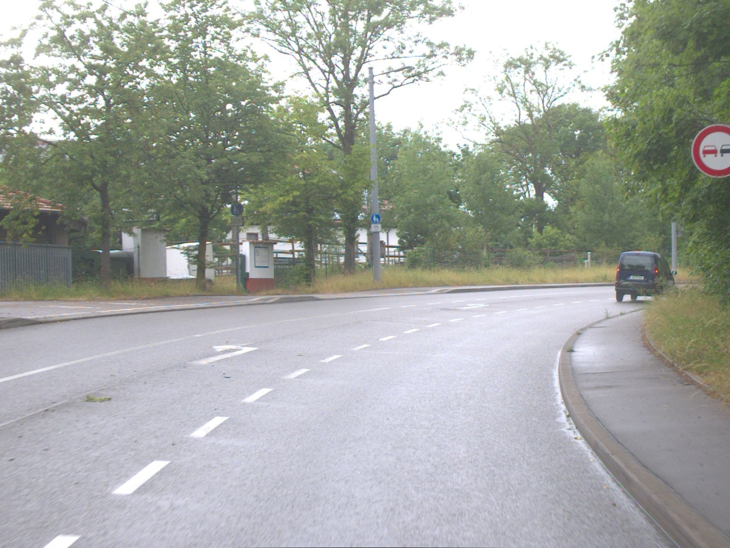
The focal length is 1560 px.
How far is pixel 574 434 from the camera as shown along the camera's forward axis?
13683 mm

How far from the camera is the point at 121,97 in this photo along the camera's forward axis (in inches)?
1623

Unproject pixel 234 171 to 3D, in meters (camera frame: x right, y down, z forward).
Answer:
(-4.13, -3.23, 49.54)

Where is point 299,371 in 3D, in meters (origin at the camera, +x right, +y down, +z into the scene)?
(-0.81, 1.20, 19.39)

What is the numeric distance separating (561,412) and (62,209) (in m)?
34.1

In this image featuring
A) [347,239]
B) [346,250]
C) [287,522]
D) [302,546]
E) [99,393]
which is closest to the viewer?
[302,546]

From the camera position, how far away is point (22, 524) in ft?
28.5

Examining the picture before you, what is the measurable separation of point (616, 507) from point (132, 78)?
35.4m

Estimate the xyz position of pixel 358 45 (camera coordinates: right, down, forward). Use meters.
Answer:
(-0.24, -8.76, 60.42)

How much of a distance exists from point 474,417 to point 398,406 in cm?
106

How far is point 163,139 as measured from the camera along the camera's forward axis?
43.0m

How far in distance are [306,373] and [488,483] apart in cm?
892

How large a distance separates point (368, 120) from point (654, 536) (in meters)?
58.9

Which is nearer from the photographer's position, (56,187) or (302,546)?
(302,546)

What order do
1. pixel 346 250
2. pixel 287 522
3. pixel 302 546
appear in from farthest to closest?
pixel 346 250
pixel 287 522
pixel 302 546

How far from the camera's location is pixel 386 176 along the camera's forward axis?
208 ft

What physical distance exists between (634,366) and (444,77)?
169 ft

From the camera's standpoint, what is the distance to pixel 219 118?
45681 mm

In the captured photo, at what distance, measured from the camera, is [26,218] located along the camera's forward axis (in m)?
41.2

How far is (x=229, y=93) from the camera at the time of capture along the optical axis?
45985mm

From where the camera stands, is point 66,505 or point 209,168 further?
point 209,168

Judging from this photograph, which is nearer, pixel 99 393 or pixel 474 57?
pixel 99 393

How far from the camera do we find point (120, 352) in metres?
21.2
